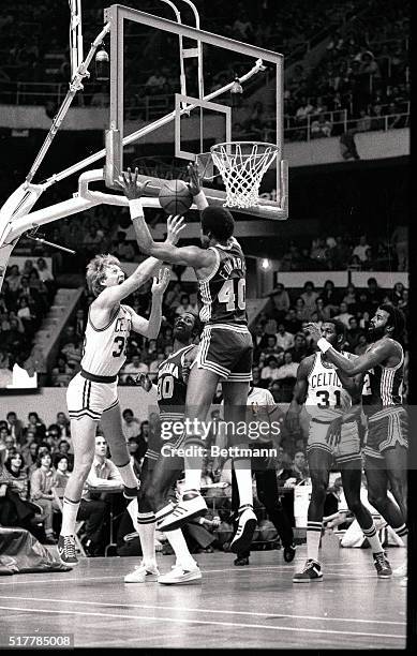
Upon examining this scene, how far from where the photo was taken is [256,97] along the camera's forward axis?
24625 millimetres

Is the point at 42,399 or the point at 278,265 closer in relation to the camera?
the point at 42,399

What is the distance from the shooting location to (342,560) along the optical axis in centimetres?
1282

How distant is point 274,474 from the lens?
39.1ft

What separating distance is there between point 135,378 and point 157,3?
15.5 m

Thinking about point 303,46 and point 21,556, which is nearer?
point 21,556

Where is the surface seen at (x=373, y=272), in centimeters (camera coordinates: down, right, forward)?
(-107, 321, 2281)

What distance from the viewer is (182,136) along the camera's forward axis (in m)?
11.4

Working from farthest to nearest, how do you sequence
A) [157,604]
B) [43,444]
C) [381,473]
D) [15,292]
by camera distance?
[15,292], [43,444], [381,473], [157,604]

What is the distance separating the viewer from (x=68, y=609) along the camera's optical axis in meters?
8.10

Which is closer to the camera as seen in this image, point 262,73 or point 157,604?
point 157,604

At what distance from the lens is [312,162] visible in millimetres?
23266

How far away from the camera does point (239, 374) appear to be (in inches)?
353

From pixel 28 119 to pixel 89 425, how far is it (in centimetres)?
1600

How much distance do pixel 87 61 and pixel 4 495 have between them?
4.61m

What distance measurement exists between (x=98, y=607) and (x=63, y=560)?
175 centimetres

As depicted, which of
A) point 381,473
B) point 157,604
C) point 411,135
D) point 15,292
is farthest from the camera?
point 15,292

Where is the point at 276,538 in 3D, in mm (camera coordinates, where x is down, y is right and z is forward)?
(2600, 834, 14492)

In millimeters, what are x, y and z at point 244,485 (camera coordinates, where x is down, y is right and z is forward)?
(1181, 274, 8828)

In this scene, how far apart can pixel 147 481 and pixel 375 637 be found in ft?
12.6

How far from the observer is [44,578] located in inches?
417

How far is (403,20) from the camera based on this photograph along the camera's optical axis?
82.3 ft

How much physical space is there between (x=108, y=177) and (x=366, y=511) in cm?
354
